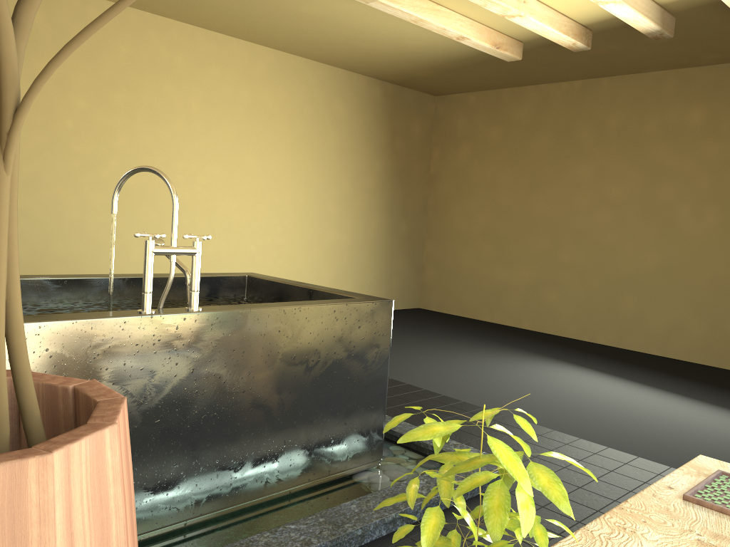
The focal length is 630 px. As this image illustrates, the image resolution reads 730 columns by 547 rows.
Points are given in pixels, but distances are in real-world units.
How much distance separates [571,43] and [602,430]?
2.88m

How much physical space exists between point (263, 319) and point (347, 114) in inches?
196

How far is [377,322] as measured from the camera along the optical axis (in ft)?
8.66

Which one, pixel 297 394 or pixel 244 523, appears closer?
pixel 244 523

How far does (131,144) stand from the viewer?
5250mm

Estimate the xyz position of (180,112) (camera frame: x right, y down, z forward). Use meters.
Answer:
(-1.61, -1.32, 5.52)

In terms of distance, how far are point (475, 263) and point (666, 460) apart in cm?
441

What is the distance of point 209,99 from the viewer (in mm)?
5708

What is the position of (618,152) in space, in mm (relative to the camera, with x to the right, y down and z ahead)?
(2489, -1099, 6207)

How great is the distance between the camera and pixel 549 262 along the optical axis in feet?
22.1

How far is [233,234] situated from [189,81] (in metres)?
1.43

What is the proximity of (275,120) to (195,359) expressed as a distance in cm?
452

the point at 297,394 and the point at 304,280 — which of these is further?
the point at 304,280

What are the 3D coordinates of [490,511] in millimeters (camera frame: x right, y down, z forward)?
(124, 245, 625)

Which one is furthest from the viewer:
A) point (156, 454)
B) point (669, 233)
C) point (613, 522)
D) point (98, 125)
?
point (669, 233)

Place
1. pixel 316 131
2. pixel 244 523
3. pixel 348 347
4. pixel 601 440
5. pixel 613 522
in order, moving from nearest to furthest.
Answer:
pixel 613 522, pixel 244 523, pixel 348 347, pixel 601 440, pixel 316 131

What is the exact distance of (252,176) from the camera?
6.11 m

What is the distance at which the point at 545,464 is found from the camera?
9.71ft

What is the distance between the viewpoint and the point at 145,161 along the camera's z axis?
5348 mm

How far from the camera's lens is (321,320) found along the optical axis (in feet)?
7.95

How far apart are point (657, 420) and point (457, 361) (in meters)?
1.63

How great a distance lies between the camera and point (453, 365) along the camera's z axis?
4902 millimetres
